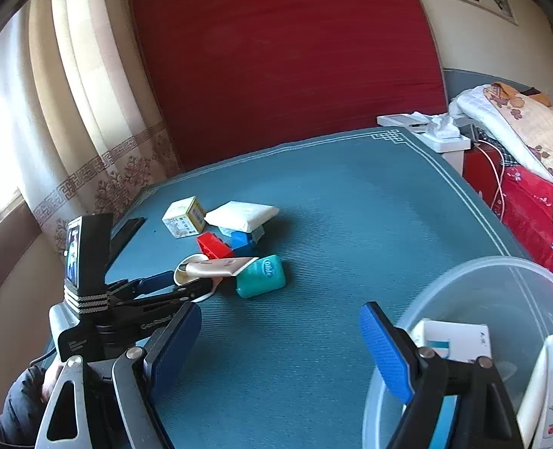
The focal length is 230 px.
**Question:** Find the depth of the white box located at (x=458, y=339). A rough figure will do. Write numbers in words.
**Answer:** Ten centimetres

**Question:** Given the red board located at (x=284, y=66) and pixel (x=220, y=326), return the one farther from the camera.
**Answer:** The red board located at (x=284, y=66)

**Question:** Not the pixel distance, the real one: how far is the white box located at (x=458, y=339) from the red board located at (x=284, y=66)? A rough figure will do. Write numbers in words.
**Answer:** One hundred twenty-eight centimetres

